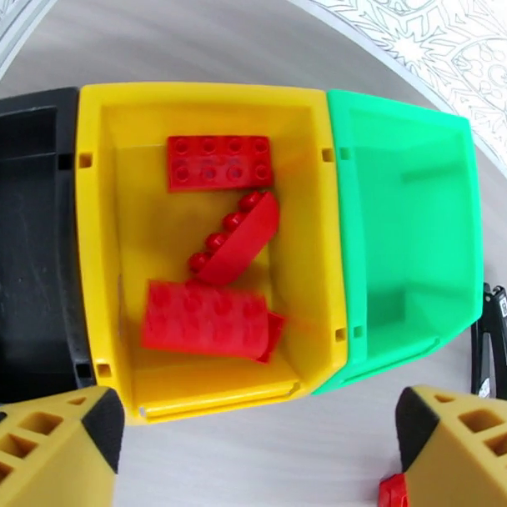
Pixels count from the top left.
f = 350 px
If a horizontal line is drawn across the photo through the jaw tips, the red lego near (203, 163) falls above it.
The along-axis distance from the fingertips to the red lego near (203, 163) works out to 6 inches.
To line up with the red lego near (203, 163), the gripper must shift left.
